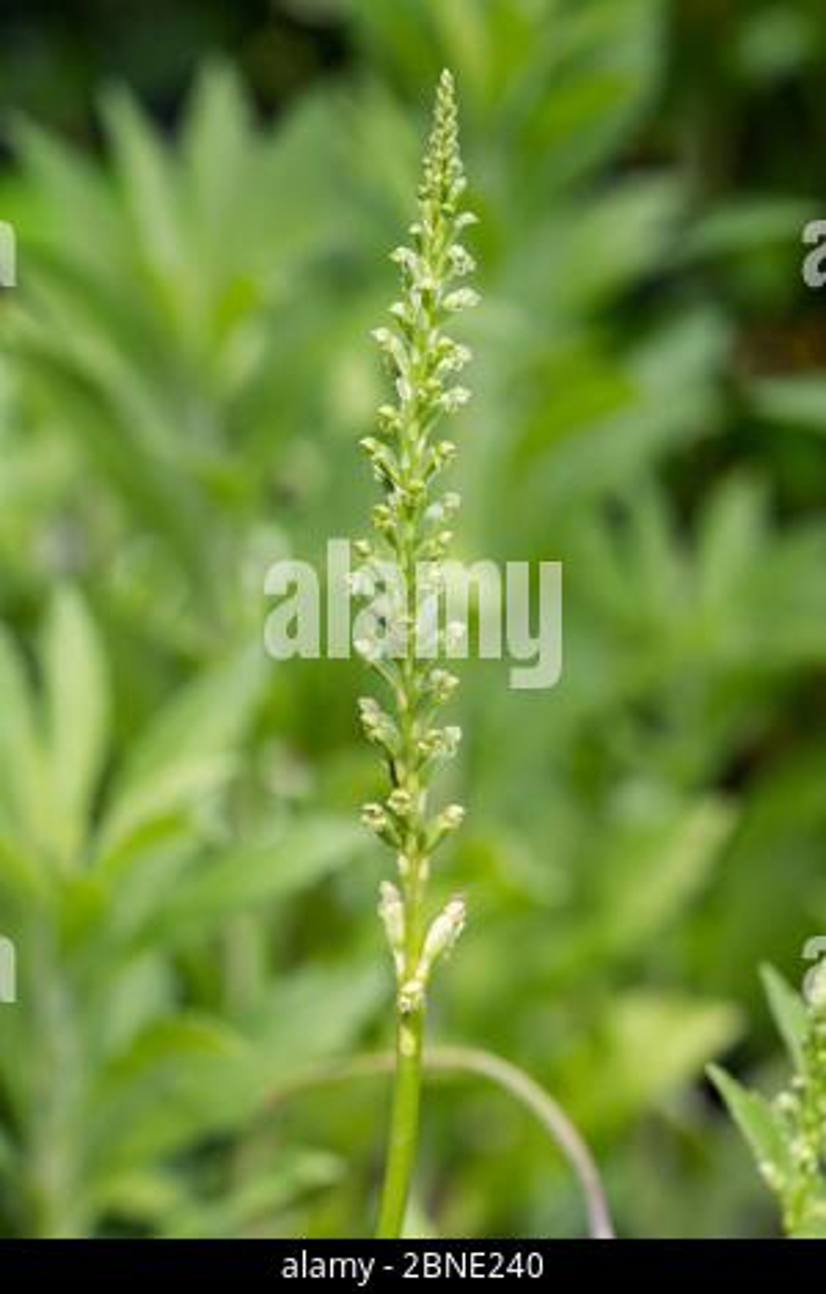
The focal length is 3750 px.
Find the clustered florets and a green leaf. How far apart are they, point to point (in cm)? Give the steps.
Clustered florets: at (417, 552), depth: about 49.1 cm
Green leaf: at (72, 714), depth: about 70.6 cm
Offset in the image plane: about 6.9 cm
Depth offset = 70.6 - 49.1 = 21.5 cm
Distance = sqrt(offset in the image plane^2 + depth offset^2) = sqrt(6.9^2 + 21.5^2) = 22.6 cm
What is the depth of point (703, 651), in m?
0.91
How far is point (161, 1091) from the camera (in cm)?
68.6
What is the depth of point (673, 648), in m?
0.91
